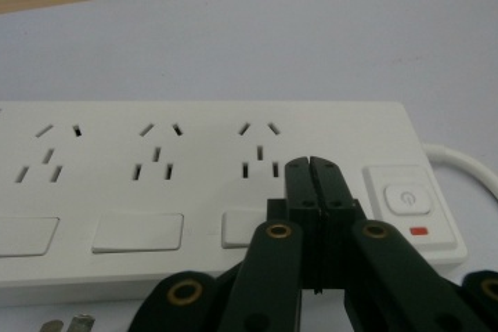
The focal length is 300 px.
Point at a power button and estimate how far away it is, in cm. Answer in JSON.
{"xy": [407, 197], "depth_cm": 12.1}
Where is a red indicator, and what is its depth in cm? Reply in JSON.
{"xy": [417, 231], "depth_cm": 11.2}
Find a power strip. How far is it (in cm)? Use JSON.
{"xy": [130, 184], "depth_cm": 11.8}
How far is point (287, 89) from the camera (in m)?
0.20
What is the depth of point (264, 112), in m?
0.15
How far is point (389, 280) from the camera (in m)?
0.06
